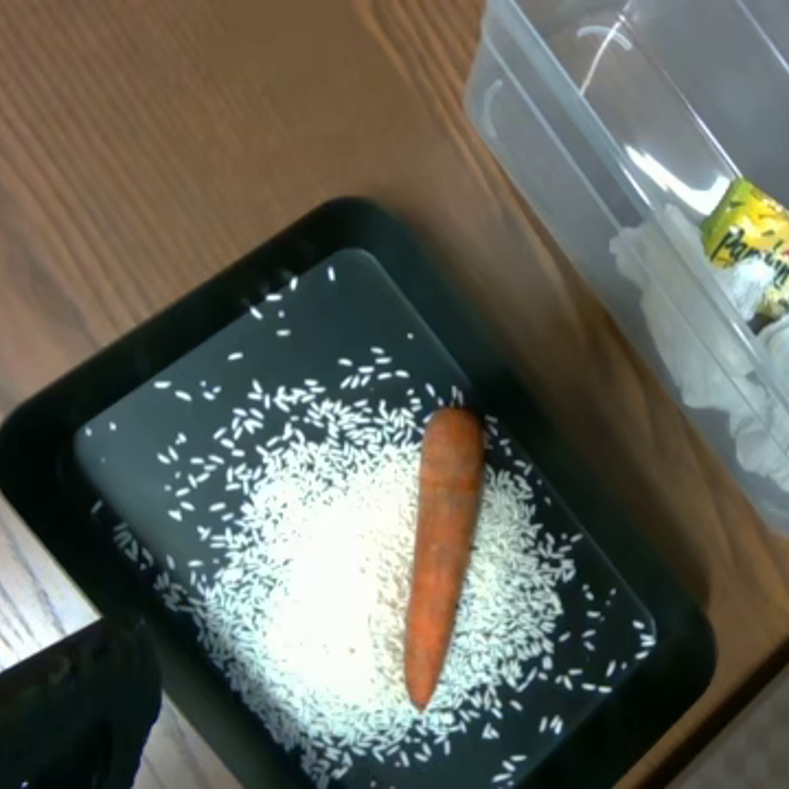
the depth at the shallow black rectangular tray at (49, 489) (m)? 0.289m
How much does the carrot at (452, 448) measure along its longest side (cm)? 12.8cm
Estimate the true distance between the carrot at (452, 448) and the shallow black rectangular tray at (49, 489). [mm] 166mm
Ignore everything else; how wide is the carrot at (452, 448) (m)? 0.023m
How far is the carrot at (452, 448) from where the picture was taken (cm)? 31.1cm
